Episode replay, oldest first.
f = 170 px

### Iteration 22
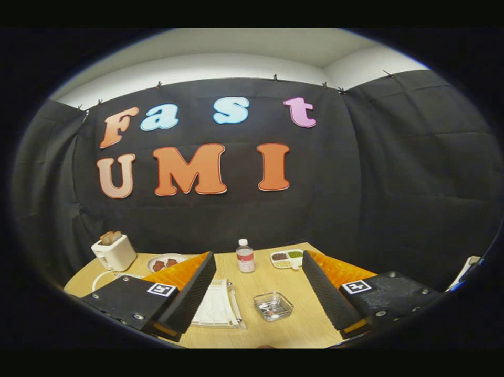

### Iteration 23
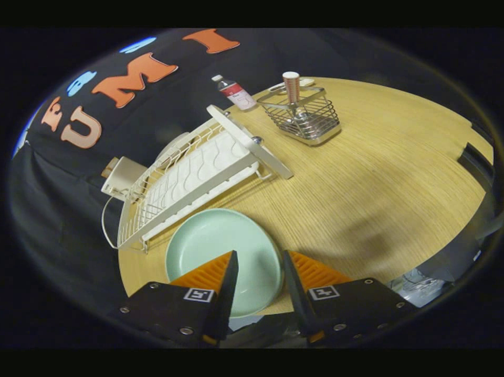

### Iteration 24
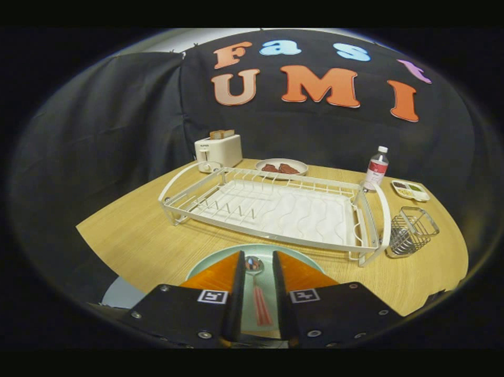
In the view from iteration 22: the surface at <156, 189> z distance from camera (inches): 27
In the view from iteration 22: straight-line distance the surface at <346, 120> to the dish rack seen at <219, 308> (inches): 46
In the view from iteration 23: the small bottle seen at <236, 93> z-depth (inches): 18
